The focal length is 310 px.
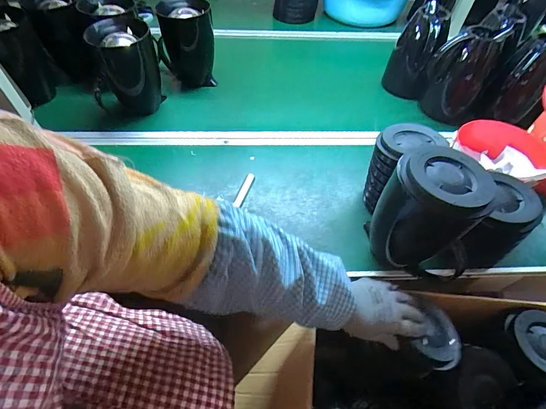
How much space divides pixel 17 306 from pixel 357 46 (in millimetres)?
1174

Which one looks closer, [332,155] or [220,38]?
[332,155]

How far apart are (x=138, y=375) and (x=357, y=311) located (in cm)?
27.2

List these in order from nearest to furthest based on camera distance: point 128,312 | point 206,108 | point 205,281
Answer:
point 205,281
point 128,312
point 206,108

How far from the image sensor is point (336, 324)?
0.41 meters

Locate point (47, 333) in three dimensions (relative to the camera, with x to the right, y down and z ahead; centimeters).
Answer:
(-17.1, 9.8, 22.9)

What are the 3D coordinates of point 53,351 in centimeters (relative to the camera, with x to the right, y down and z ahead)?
(-17.2, 11.5, 23.6)

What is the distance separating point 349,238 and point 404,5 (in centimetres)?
102.1

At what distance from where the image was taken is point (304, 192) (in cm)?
63.0

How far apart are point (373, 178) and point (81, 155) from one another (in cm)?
50.8

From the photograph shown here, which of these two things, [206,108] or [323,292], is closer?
[323,292]

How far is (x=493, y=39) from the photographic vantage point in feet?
2.31

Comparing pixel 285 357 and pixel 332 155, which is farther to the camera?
pixel 332 155

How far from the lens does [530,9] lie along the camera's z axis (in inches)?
43.62

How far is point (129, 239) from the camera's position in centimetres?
23.9

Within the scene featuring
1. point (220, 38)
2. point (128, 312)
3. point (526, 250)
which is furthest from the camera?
point (220, 38)

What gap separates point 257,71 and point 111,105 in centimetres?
50.1

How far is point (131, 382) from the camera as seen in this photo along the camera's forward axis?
0.33 meters

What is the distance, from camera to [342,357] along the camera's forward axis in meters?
0.61

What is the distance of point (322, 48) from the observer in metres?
1.06

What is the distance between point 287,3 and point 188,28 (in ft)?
1.92

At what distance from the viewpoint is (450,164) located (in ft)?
1.40

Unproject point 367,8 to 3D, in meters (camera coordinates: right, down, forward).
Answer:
(0.339, -0.708, 1.112)
